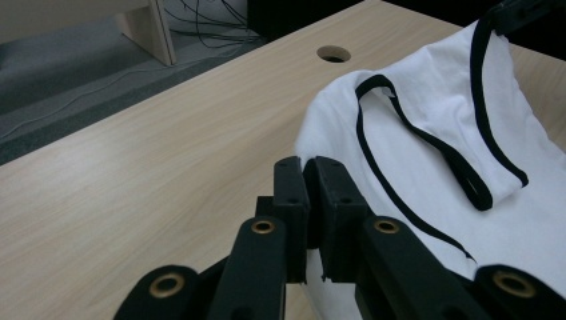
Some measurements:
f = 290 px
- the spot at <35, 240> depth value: 210 mm
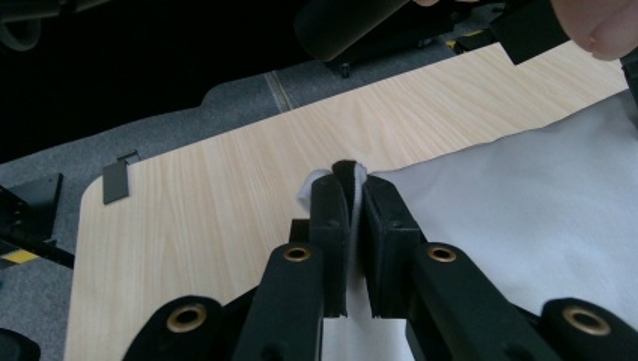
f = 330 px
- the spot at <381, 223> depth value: 77 mm
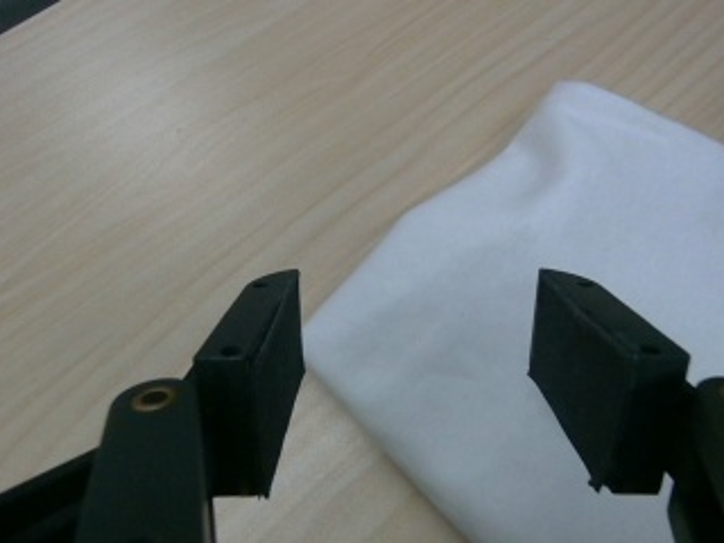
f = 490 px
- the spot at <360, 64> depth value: 245 mm
